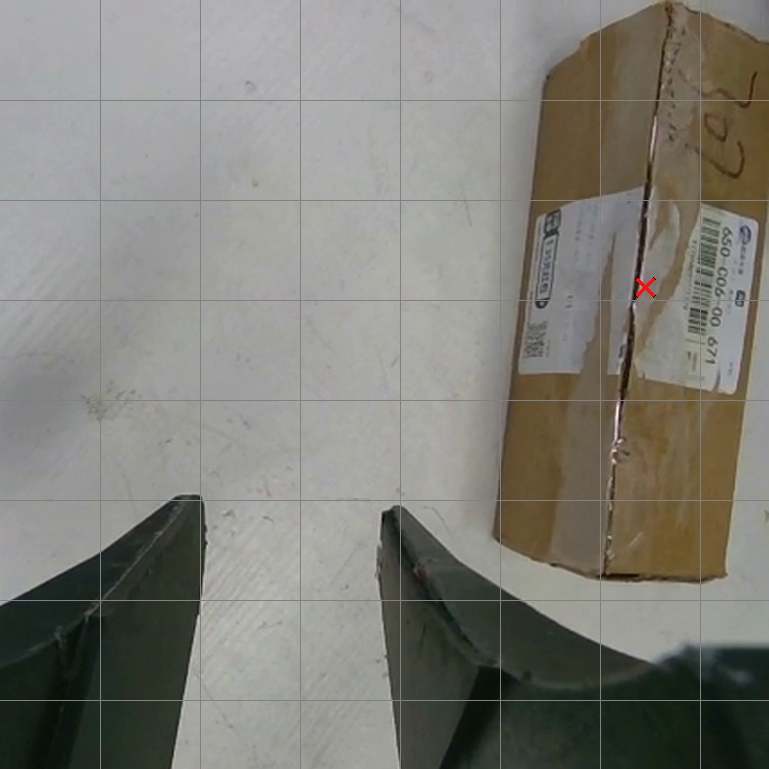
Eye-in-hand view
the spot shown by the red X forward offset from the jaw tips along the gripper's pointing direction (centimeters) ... 14.4
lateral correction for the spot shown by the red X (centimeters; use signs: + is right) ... +13.5
